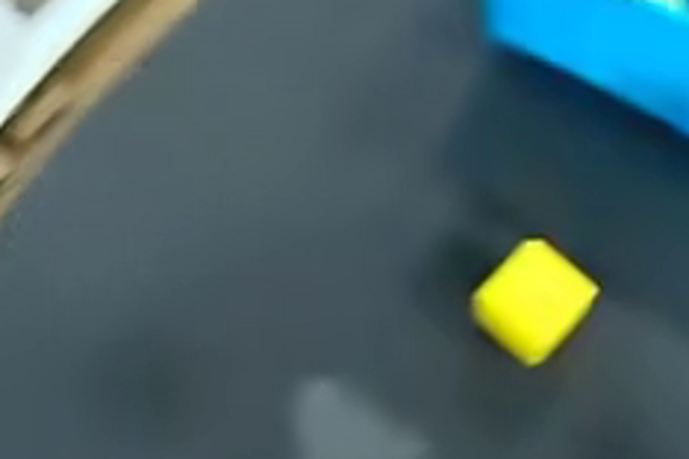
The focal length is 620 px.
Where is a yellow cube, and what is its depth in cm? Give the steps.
Pixel: (537, 307)
Opposite edges: (497, 269), (569, 335)
Span in pixels = √((569 − 497)² + (335 − 269)²) = 98 px
Actual span ≈ 3.5 cm
Depth = focal length × actual span / span in pixels = 620 × 3.5 / 98 = 22.1 cm
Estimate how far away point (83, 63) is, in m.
1.322
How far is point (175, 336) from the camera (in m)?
0.271
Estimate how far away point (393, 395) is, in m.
0.245
